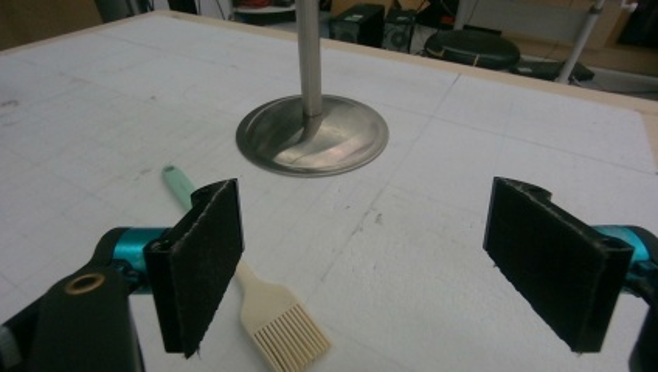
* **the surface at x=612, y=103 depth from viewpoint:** 15.2 in
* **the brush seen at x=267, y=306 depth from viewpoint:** 7.5 in
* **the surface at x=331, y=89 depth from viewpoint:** 16.1 in
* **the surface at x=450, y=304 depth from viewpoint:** 7.7 in
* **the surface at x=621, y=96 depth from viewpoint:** 15.7 in
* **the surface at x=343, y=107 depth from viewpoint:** 13.9 in
